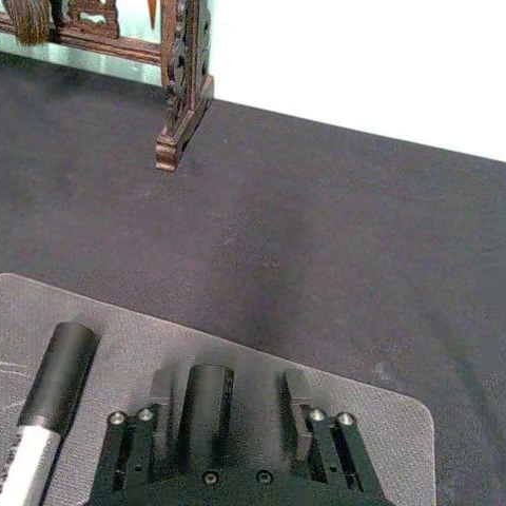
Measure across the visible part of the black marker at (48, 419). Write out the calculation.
Actual size: about 2.0 cm
Endpoints: (22, 409), (69, 428)
Size in pixels = sqrt((69 - 22)^2 + (428 - 409)^2) = 51 px
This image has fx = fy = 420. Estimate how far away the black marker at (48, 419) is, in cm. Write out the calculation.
Depth = focal length * actual size / size in pixels = 420 * 2.0 / 51 = 16.5 cm
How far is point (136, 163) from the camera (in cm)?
29.2
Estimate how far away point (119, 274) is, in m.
0.23
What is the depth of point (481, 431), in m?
0.18
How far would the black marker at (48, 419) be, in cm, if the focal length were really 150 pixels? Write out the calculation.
Depth = focal length * actual size / size in pixels = 150 * 2.0 / 51 = 5.9 cm
